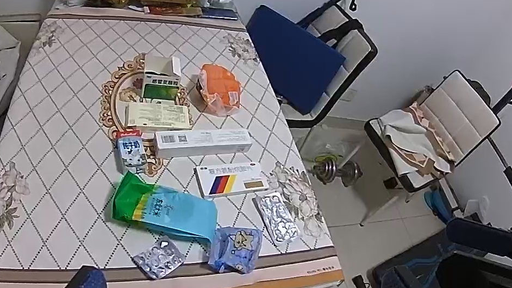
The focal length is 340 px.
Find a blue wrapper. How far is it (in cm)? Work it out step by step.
Position in the image: (235, 249)
Opposite edges: (209, 248), (259, 252)
Size in pixels = sqrt((259 - 209)^2 + (252 - 248)^2) = 50 px
True size: about 9.7 cm
Depth = focal length * true size / size in pixels = 340 * 9.7 / 50 = 66.0 cm
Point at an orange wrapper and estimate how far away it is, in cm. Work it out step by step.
Position in the image: (221, 87)
Opposite edges: (200, 89), (241, 89)
Size in pixels = 241 - 200 = 41 px
True size: about 10.6 cm
Depth = focal length * true size / size in pixels = 340 * 10.6 / 41 = 87.9 cm
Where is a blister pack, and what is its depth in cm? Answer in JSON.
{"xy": [158, 260], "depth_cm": 56.4}
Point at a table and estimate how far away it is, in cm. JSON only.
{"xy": [61, 150], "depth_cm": 62.4}
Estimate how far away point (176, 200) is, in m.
0.623
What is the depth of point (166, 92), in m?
0.794
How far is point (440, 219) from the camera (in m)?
2.196
